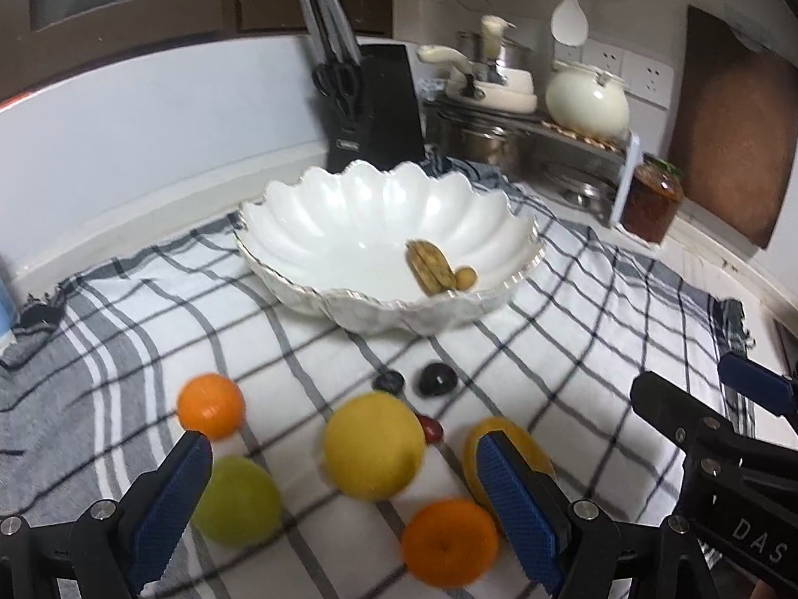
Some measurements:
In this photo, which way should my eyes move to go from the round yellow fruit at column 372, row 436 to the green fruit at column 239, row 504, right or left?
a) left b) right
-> a
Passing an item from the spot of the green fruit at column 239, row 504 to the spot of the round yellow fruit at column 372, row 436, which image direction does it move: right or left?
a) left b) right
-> b
